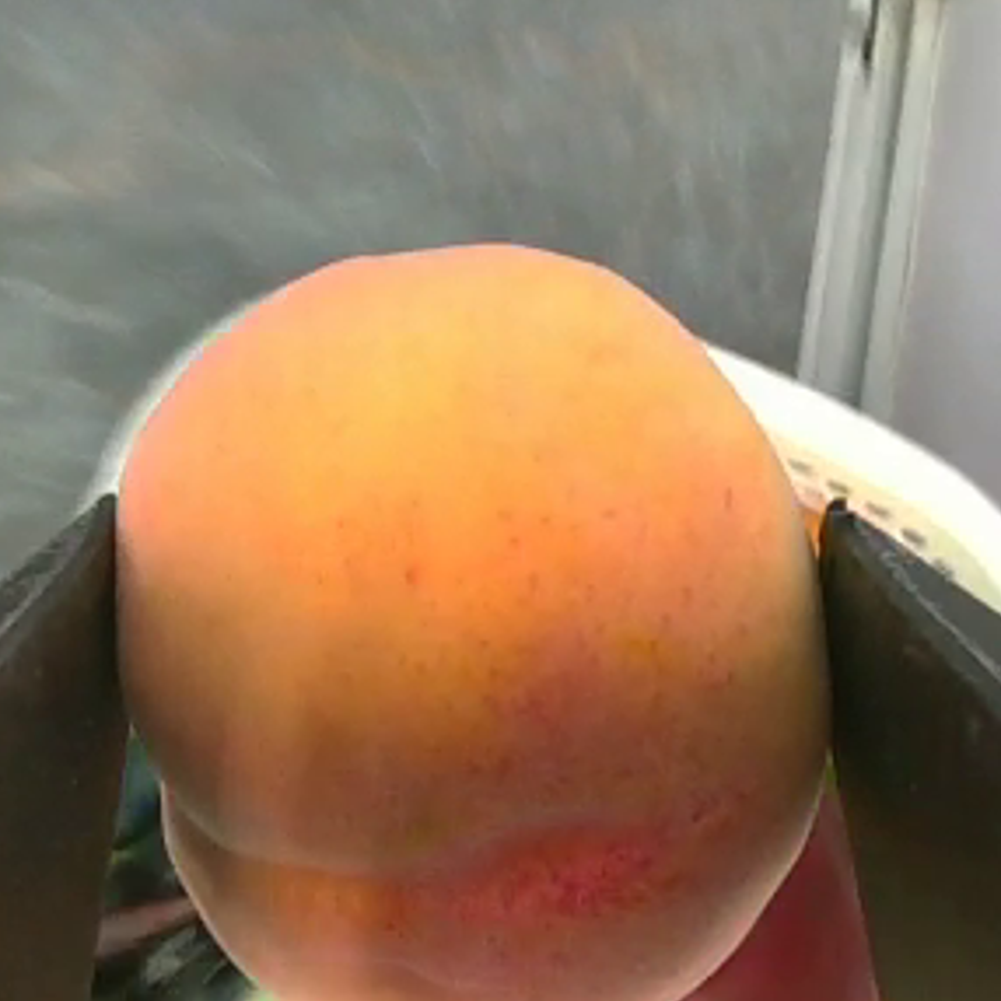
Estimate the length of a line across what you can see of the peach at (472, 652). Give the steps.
True span ≈ 6.3 cm
Edges: (127, 693), (816, 613)
Span in pixels = sqrt((816 - 127)^2 + (693 - 613)^2) = 694 px
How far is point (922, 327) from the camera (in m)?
0.47
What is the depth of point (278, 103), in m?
0.41
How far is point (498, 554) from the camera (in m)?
0.11
